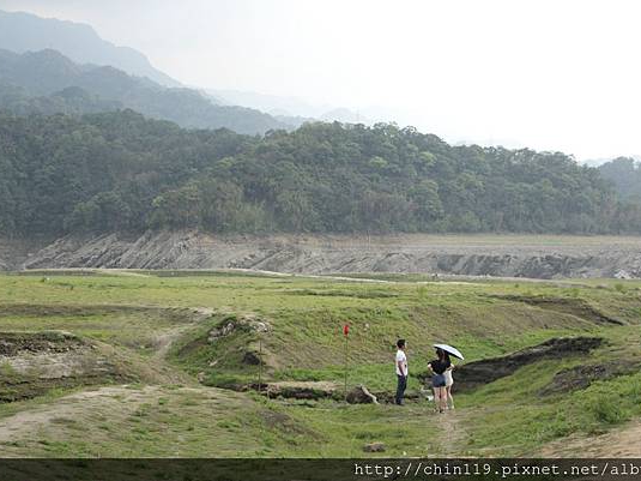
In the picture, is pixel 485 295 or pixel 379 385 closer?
pixel 379 385

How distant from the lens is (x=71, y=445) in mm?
14195

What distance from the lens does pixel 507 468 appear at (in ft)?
43.4

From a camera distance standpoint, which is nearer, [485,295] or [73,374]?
[73,374]

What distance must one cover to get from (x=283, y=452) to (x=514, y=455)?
515 centimetres

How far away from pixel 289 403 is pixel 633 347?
1088 centimetres

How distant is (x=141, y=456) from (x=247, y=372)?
12868 millimetres

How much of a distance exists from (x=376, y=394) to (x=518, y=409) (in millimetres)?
6479

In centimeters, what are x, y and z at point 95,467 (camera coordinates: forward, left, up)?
(1317, 397, -399)

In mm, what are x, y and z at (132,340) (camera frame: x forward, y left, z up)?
(30842, 7762, -4106)

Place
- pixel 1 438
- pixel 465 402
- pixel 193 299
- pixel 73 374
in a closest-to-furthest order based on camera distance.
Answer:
pixel 1 438 < pixel 73 374 < pixel 465 402 < pixel 193 299

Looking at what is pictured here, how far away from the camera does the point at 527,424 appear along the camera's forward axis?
1772cm

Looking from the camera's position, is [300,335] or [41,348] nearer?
[41,348]

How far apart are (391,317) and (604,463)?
22.3 metres

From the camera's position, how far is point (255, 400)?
20.7 metres

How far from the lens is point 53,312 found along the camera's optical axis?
112 feet

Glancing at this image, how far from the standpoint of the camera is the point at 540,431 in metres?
16.3

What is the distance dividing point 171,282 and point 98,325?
810 inches

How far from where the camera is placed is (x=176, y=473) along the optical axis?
1385 cm

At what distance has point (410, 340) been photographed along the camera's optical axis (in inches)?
1286

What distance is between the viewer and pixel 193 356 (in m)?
29.4

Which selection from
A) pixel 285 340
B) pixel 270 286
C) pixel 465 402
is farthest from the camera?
pixel 270 286

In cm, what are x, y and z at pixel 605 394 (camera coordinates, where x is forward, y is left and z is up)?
(1779, -671, -361)
